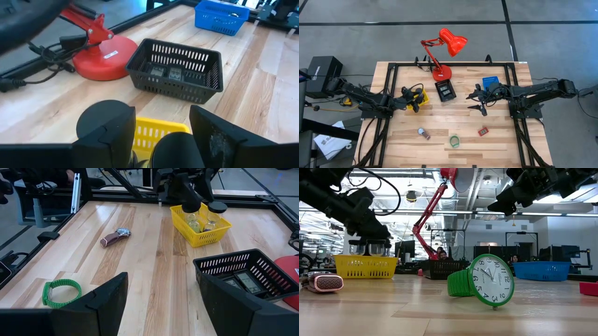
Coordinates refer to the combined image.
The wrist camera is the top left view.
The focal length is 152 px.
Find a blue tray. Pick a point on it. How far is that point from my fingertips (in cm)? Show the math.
Where the fingertips would meet: pixel (164, 112), depth ≈ 11.0 cm
Blue tray: pixel (222, 17), depth ≈ 44.3 cm
Ahead = object depth − fingertip depth = 44.3 − 11.0 = 33.3 cm
Right of the fingertips ≈ 20.1 cm
Down from the fingertips ≈ -22.1 cm
Distance = √(ahead² + right² + down²) = √(33.3² + 20.1² + (-22.1)²) = 44.7 cm
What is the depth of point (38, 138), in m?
0.21
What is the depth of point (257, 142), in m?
0.06
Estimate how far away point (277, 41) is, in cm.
45.4
